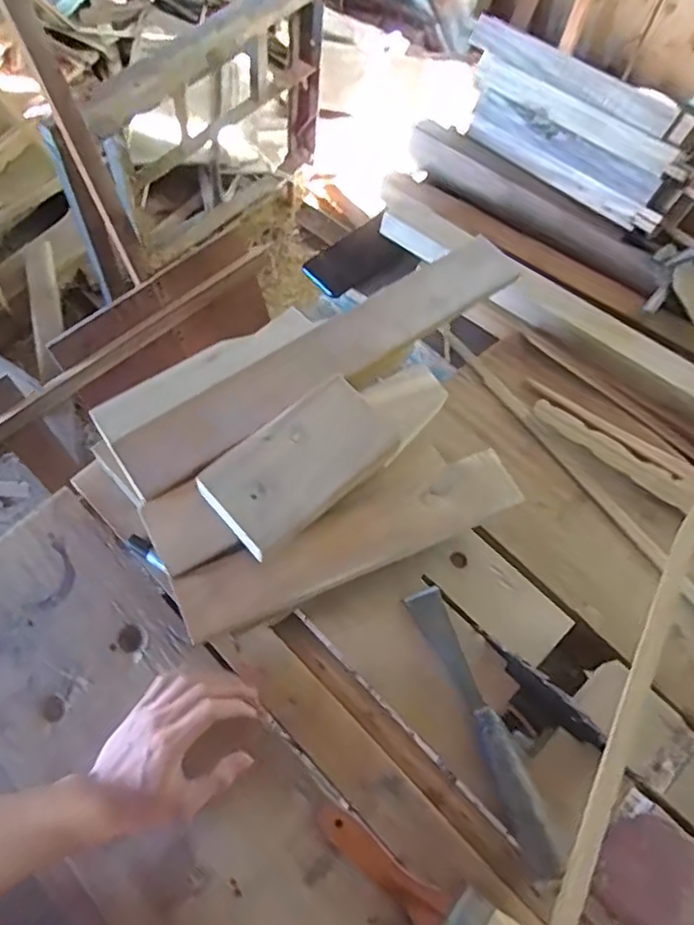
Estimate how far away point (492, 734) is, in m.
0.554
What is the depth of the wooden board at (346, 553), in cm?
59.1
